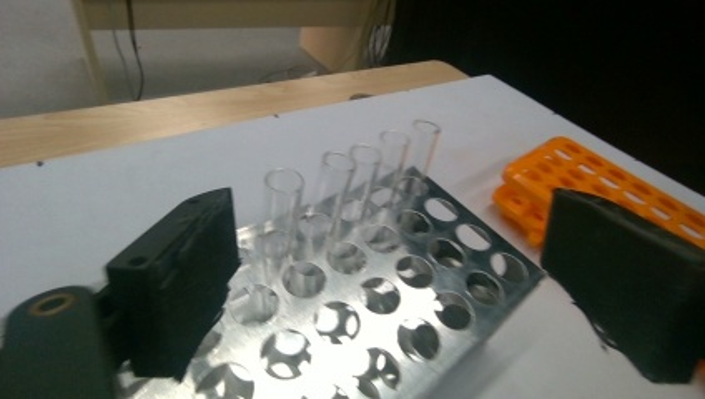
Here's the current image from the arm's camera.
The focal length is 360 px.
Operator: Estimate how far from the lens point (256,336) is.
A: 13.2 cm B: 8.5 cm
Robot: A
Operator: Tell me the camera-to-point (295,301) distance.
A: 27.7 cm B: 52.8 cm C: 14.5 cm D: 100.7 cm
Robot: C
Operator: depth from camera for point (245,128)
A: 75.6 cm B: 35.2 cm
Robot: B
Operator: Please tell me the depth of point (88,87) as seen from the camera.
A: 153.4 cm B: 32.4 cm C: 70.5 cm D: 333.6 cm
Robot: A
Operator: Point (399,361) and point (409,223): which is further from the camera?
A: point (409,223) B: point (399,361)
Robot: A
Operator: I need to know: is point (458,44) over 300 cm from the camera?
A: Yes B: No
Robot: B
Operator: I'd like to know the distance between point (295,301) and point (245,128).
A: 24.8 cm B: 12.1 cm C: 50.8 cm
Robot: A
